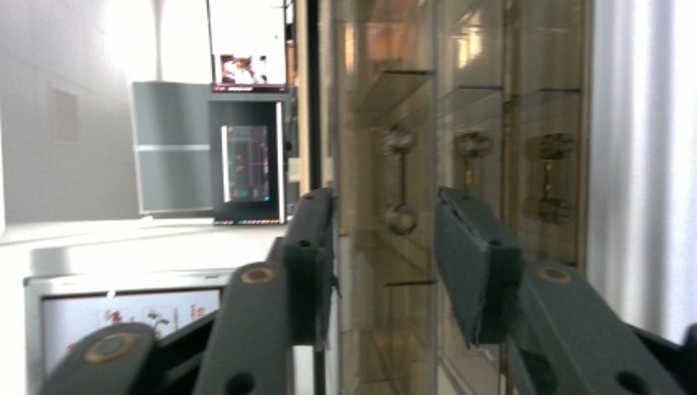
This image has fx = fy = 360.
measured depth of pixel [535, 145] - 142 millimetres
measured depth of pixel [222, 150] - 1694 millimetres
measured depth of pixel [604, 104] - 139 millimetres
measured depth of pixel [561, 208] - 138 millimetres
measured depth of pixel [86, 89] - 2661 millimetres
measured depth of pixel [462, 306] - 84 millimetres
